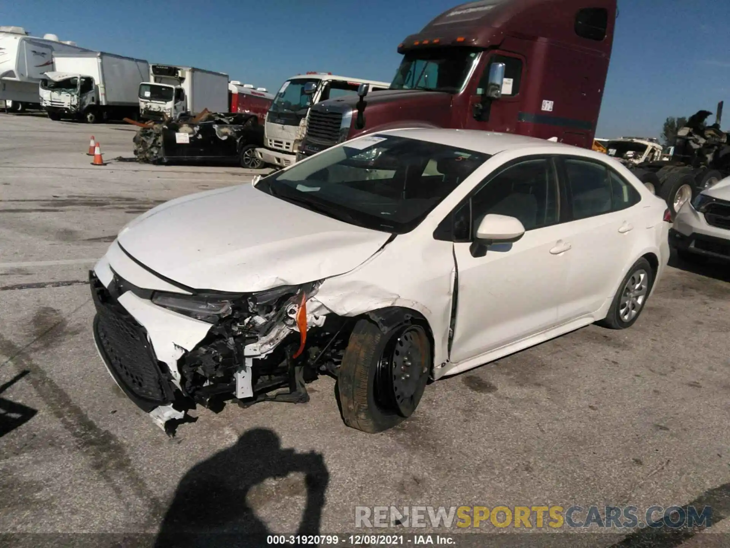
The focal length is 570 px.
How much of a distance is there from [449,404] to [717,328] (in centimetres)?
345

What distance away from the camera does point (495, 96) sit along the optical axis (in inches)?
321

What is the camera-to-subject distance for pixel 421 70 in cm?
893

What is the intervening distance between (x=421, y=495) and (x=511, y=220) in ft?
5.35

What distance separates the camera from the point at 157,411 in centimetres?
282

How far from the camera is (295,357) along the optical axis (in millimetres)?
2992

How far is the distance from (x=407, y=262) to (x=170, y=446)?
63.3 inches

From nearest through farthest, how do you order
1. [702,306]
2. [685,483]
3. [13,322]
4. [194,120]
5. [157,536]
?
[157,536] < [685,483] < [13,322] < [702,306] < [194,120]

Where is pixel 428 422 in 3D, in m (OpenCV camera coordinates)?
(0.39, 0.90, 3.46)

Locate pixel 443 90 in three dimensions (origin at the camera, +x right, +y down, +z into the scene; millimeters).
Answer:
(1165, -2722, 8445)

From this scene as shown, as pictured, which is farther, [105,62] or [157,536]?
[105,62]

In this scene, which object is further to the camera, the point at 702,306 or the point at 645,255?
the point at 702,306

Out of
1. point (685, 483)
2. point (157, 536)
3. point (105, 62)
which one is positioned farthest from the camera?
point (105, 62)

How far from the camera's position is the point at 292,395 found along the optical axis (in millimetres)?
3055

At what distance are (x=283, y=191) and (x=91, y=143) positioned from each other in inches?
487

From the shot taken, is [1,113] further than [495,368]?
Yes

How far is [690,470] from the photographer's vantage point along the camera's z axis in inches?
127

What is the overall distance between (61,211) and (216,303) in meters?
6.33

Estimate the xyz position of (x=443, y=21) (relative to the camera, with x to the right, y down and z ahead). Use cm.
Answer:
(125, -405, 913)

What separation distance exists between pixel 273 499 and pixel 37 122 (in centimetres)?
2775

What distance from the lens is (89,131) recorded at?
2347 cm

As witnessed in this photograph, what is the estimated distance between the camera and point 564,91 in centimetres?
894

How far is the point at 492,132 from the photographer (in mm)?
4812
